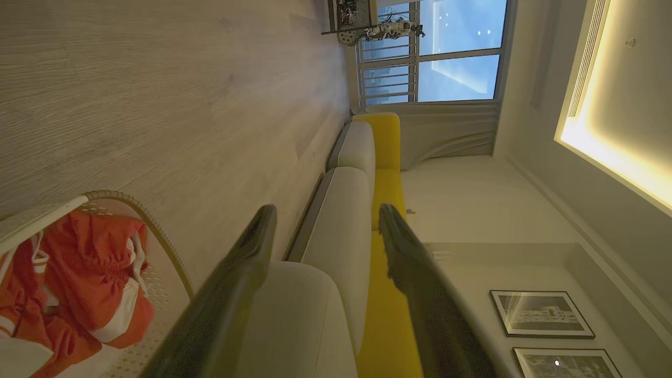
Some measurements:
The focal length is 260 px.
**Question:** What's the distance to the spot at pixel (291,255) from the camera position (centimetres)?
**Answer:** 118

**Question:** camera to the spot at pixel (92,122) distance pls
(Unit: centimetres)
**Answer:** 43

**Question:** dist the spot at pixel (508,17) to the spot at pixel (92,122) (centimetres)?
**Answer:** 429

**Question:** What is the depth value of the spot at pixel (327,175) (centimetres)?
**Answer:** 184

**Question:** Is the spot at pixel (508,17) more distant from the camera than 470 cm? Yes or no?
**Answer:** No.

